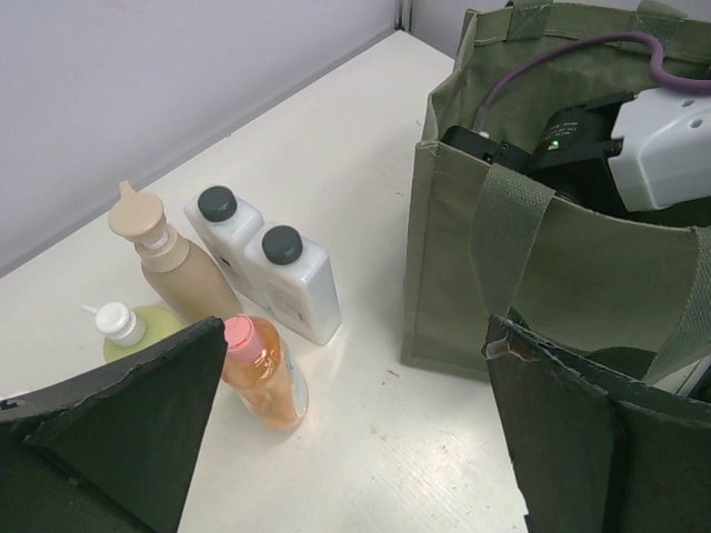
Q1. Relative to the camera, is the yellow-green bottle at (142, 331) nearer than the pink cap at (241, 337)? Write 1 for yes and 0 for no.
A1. 0

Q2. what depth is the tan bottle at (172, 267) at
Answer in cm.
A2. Close to 42.4 cm.

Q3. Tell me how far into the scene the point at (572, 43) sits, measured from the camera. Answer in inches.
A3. Roughly 14.6 in.

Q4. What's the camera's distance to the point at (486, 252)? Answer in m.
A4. It's about 0.263 m away.

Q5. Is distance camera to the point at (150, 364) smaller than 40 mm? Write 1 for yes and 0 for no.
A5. 0

